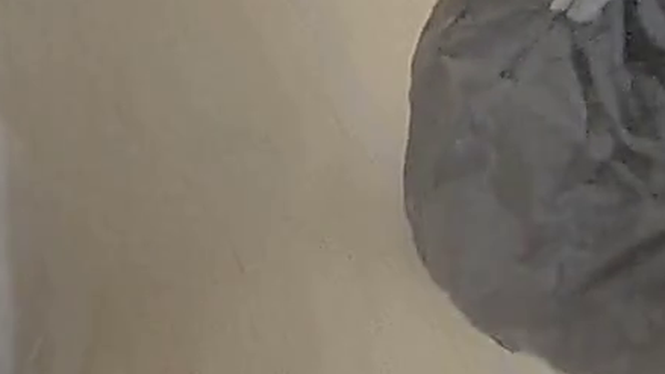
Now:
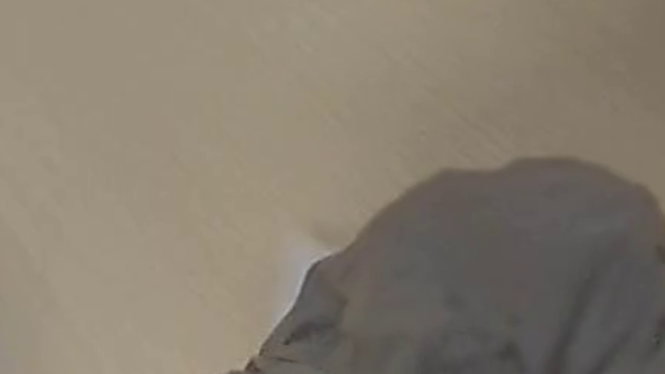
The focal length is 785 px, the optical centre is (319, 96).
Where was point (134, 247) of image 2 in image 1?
out of view
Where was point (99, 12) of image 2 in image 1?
out of view
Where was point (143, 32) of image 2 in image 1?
out of view
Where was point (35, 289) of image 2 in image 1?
out of view
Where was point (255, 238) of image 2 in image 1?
out of view
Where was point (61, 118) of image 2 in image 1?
out of view
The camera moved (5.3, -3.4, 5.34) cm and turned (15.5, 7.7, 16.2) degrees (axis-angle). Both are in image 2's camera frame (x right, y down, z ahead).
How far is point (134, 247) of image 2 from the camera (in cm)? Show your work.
Same point in image 1: out of view, so can't triangulate
Depth ≈ 23.7 cm
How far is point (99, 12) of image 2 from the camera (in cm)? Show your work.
Same point in image 1: out of view, so can't triangulate
Depth ≈ 30.2 cm
